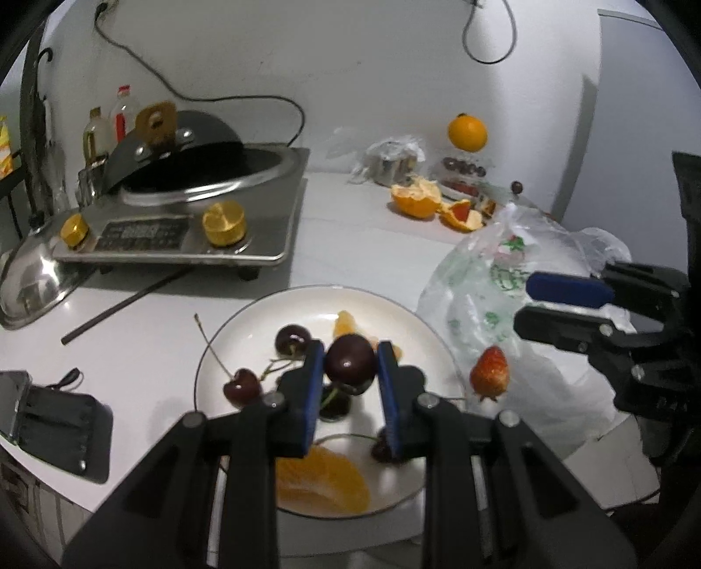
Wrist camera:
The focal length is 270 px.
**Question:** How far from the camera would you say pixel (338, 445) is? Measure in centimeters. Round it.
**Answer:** It's about 15 cm away.

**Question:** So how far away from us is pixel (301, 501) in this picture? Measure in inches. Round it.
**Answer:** It's 4 in away.

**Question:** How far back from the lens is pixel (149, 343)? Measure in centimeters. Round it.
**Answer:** Roughly 20 cm.

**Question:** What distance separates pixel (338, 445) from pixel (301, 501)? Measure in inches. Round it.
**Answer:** Just about 2 in.

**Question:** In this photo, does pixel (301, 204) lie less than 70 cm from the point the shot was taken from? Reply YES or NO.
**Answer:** YES

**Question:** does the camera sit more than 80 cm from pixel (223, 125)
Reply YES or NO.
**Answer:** NO

